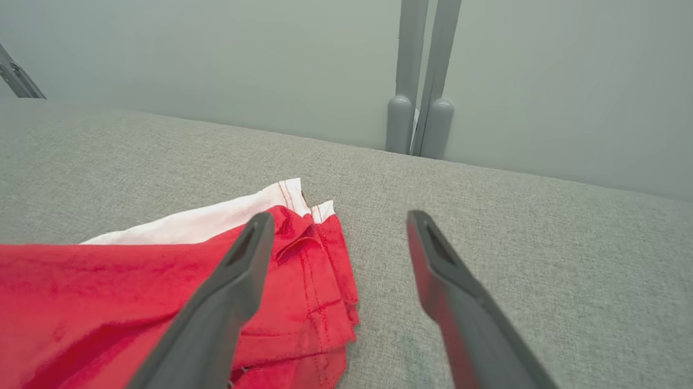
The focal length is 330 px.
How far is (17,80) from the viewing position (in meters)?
0.814

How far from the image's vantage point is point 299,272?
0.193 meters

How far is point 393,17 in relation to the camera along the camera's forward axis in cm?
48.5

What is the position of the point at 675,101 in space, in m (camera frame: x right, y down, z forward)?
(0.447, -0.127, 0.460)

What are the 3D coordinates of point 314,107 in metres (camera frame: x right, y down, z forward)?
(-0.061, -0.167, 0.642)

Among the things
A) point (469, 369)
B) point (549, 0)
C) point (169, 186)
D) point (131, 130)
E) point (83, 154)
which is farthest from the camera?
point (549, 0)

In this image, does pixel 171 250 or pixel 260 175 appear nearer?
pixel 171 250

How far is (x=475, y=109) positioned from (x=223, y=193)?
1.469 feet

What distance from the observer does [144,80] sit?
71.0cm

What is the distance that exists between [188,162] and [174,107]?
53.8 centimetres

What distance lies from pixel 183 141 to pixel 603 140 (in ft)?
1.976

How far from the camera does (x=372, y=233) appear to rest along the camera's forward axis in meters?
0.242

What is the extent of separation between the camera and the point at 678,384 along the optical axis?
0.572 feet

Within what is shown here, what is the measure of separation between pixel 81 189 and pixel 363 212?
246 millimetres

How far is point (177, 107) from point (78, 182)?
516mm

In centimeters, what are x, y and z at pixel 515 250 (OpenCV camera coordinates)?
(11.5, 3.8, 23.2)

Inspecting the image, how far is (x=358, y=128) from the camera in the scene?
653 millimetres

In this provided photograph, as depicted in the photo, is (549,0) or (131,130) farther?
(549,0)

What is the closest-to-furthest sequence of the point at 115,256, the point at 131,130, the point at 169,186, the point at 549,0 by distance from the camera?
the point at 115,256, the point at 169,186, the point at 131,130, the point at 549,0

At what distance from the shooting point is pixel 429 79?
0.545 metres

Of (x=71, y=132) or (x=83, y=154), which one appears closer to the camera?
(x=83, y=154)

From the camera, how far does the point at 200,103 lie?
2.350 feet

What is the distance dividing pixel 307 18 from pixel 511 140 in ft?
1.286
